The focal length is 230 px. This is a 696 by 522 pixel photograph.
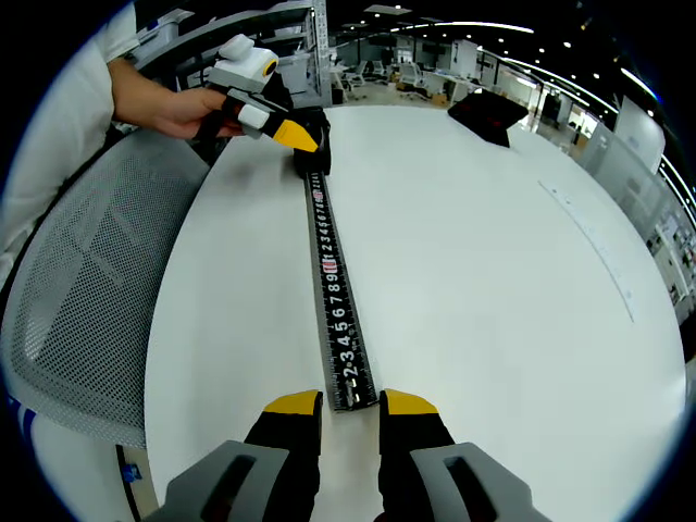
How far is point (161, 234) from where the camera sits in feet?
0.723

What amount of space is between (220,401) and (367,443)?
0.100m

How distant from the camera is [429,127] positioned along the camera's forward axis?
36.2 centimetres

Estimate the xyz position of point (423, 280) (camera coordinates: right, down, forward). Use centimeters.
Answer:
(5.6, 0.3, 17.2)

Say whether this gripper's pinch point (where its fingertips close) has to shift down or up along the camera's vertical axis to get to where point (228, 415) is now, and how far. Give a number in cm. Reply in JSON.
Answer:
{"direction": "down", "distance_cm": 3.1}

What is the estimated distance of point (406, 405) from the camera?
3.39 inches

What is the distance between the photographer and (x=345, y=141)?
12.39 inches

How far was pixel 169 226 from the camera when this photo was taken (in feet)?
0.773

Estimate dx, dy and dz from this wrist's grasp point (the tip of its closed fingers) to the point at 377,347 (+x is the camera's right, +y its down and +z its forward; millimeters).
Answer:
(13, -16, 18)

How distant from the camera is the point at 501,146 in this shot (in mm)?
341

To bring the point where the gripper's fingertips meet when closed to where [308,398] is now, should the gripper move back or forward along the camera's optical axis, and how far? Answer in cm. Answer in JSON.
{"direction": "back", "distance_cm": 3.7}

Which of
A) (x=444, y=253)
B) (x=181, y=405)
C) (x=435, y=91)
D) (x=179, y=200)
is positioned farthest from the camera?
(x=435, y=91)

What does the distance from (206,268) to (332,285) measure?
0.125 m

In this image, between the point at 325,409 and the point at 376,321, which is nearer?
the point at 325,409

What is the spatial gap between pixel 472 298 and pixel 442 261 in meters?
0.040

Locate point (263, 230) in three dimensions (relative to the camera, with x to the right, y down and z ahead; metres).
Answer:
(-0.084, -0.045, 0.208)

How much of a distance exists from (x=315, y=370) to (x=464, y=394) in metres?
0.098

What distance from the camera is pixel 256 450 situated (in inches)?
1.98

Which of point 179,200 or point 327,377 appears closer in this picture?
point 327,377

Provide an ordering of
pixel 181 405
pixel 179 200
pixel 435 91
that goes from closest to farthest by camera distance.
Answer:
pixel 181 405
pixel 179 200
pixel 435 91

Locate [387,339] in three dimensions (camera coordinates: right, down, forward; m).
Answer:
(0.024, 0.042, 0.147)

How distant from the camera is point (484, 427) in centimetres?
10.7

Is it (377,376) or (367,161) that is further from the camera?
(367,161)

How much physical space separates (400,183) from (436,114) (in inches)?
14.95

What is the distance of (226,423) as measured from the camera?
114mm

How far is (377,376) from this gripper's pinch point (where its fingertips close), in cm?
1.5

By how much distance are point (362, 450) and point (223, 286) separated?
16.2 centimetres
